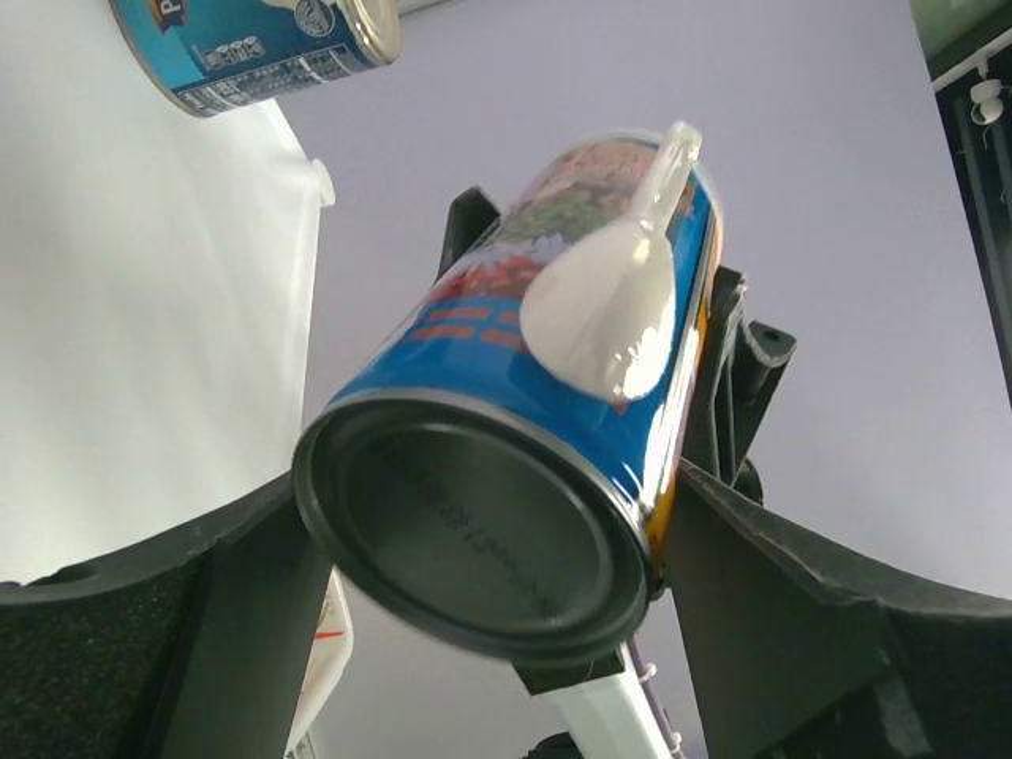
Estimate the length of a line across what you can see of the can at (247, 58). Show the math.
True size ≈ 12.3 cm
Edges: (136, 58), (396, 58)
Apparent size = 396 − 136 = 260 px
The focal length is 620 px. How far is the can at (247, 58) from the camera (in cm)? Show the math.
Depth = focal length × true size ÷ apparent size = 620 × 12.3 ÷ 260 = 29.3 cm
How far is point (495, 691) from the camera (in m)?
0.795
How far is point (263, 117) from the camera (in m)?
0.404
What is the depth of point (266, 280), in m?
0.346
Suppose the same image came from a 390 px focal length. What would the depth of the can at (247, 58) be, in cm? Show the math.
Depth = focal length × true size ÷ apparent size = 390 × 12.3 ÷ 260 = 18.4 cm
